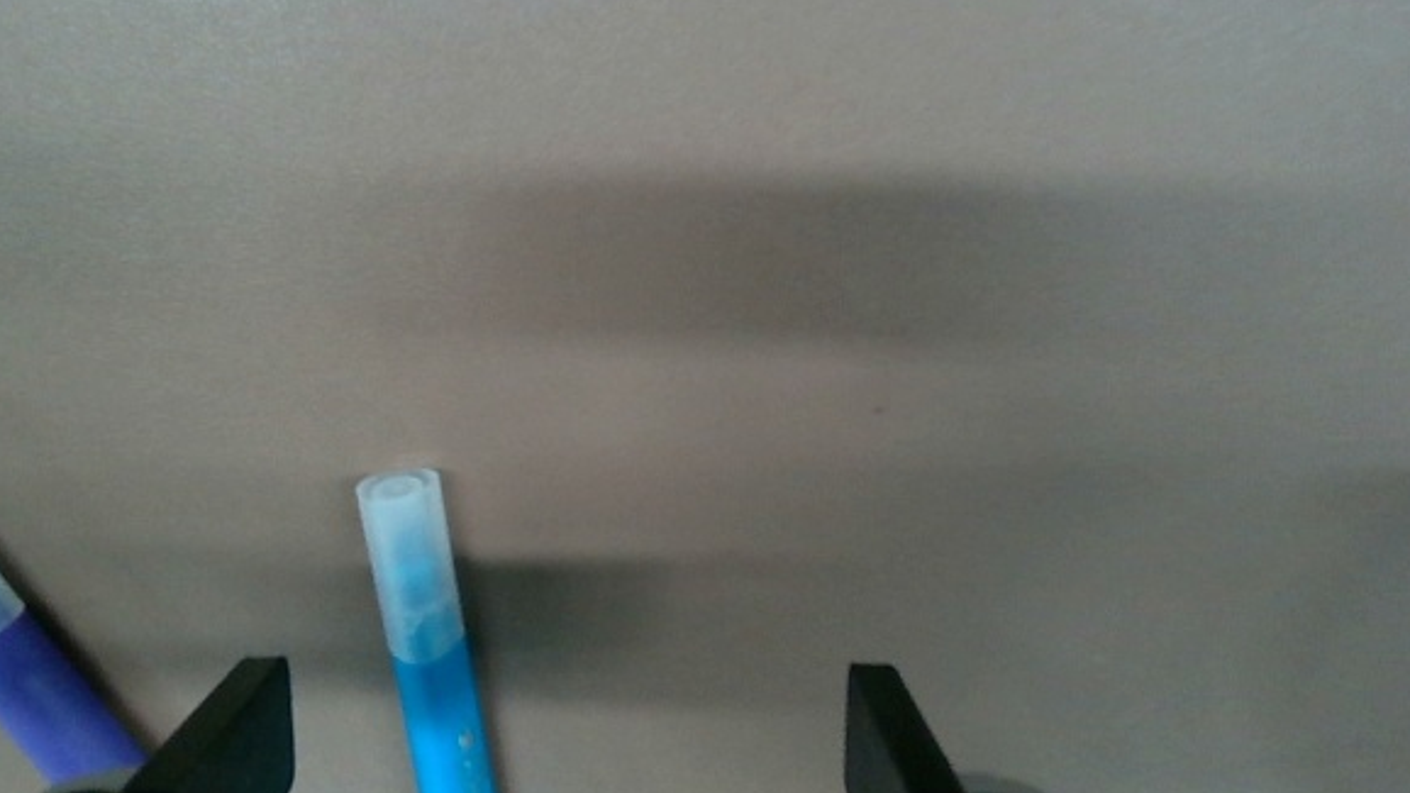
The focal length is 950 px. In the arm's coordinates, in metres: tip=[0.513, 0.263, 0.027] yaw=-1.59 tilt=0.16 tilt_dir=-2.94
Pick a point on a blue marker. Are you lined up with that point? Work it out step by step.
Blue marker: pixel (401, 503)
Where the gripper would land: (583, 590)
Error right in the picture ~ -0.033 m
Error up in the picture ~ 0.023 m
Picture right, in the arm's axes = (cos(yaw), sin(yaw)) = (cos(-1.59), sin(-1.59)) = (-0.019, -1.000)
Picture up, in the arm's axes = (-sin(yaw), cos(yaw)) = (1.000, -0.019)
Move = error right * picture right + error up * picture up = -0.033 * (-0.019, -1.000) + 0.023 * (1.000, -0.019) = (0.024, 0.033) m
New position = tip + move = (0.513, 0.263) + (0.024, 0.033) = (0.537, 0.296) m
Distance to move = sqrt(0.024**2 + 0.033**2) = 0.041 m
Lined up (within 0.02 m)? 0.041 >= 0.02, so no
